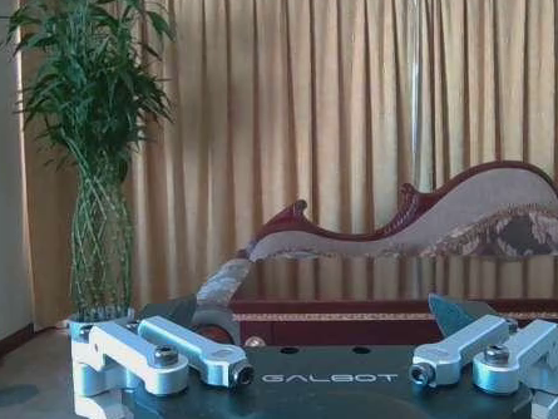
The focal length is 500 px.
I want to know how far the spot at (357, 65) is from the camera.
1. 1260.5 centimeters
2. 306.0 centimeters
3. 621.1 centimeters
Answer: 2
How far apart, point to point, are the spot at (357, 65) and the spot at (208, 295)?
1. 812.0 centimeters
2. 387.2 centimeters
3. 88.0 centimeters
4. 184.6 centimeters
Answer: 4
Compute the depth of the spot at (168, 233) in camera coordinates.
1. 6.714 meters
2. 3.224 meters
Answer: 2
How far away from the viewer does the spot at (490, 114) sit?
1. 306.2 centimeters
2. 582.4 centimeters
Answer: 1
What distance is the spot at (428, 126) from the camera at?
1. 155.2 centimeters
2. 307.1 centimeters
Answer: 2
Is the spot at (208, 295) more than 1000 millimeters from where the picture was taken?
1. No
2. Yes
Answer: 2
